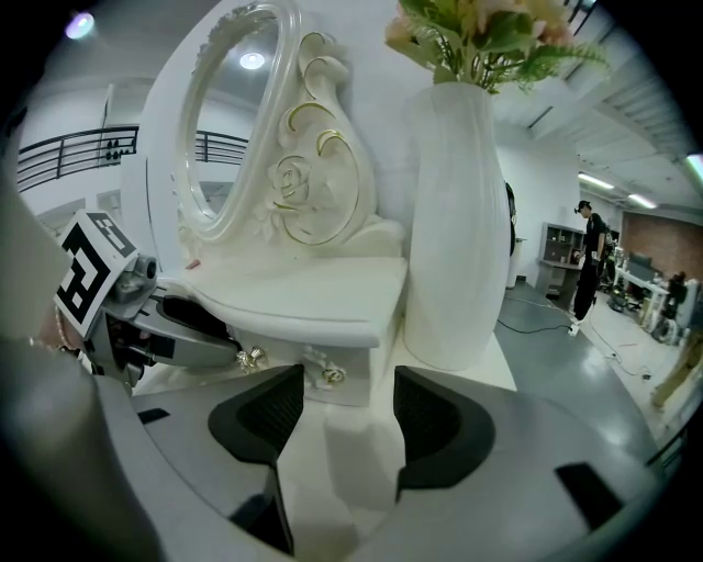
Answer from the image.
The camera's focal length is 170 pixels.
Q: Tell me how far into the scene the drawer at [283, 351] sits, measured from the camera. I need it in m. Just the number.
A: 0.103
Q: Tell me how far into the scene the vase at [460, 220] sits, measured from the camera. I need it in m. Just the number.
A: 0.102
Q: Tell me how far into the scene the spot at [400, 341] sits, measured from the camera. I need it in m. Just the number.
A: 0.180
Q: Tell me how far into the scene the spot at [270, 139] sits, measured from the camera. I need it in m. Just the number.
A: 0.166
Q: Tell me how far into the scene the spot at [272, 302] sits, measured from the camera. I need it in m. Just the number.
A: 0.094
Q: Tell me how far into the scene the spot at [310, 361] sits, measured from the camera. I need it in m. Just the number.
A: 0.097
